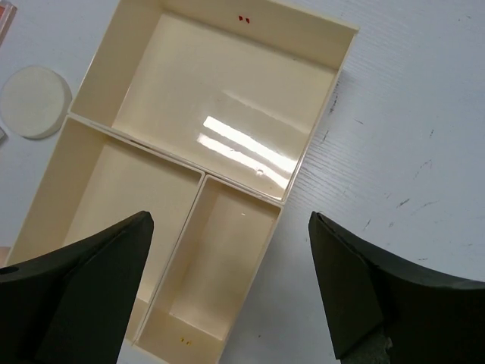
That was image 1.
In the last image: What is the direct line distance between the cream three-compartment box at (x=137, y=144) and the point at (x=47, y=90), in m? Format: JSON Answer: {"result_m": 0.179}
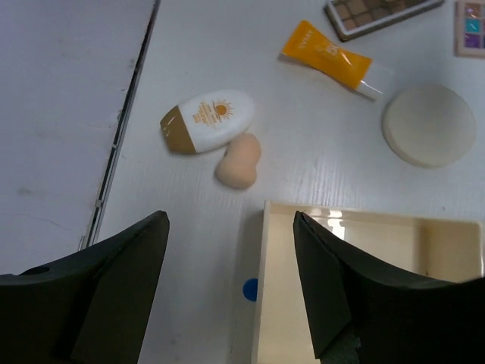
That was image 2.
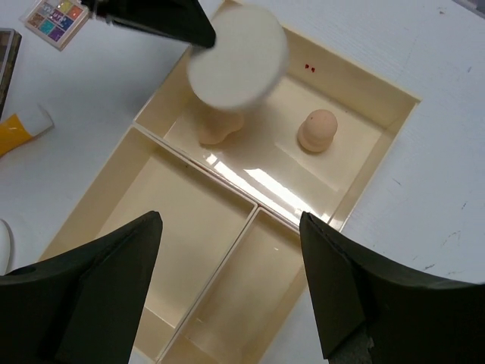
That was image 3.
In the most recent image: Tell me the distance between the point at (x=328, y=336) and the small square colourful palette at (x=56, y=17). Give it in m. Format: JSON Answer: {"result_m": 0.493}
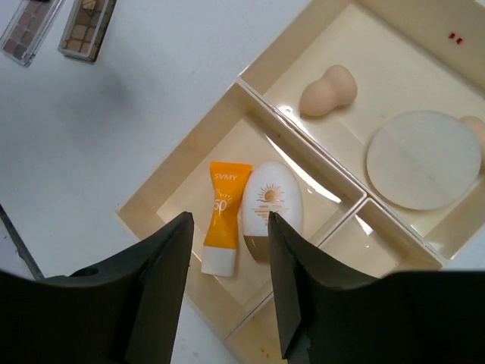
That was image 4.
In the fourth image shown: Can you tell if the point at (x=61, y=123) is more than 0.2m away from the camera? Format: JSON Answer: {"result": true}
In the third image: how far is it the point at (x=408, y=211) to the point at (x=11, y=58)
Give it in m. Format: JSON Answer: {"result_m": 0.533}
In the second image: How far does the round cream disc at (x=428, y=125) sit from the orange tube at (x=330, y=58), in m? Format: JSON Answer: {"result_m": 0.124}
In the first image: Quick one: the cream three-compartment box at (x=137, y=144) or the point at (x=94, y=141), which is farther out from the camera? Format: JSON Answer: {"result": "point at (x=94, y=141)"}
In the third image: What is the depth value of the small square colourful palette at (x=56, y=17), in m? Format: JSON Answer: {"result_m": 0.396}
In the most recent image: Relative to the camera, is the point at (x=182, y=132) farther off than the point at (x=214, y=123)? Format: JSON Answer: {"result": true}
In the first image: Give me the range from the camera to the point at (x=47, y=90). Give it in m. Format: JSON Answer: {"result_m": 0.354}
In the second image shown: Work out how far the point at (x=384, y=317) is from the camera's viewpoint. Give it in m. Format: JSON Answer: {"result_m": 0.058}
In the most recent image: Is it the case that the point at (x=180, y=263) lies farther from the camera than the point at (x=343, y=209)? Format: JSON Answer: {"result": false}
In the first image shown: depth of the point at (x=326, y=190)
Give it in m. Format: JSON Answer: {"result_m": 0.317}
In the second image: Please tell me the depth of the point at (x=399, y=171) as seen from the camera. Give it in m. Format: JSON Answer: {"result_m": 0.303}
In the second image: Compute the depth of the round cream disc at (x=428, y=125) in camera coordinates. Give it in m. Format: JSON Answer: {"result_m": 0.305}
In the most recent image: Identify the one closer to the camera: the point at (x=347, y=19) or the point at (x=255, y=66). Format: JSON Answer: {"result": "point at (x=255, y=66)"}
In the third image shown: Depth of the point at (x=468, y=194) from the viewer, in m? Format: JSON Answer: {"result_m": 0.326}
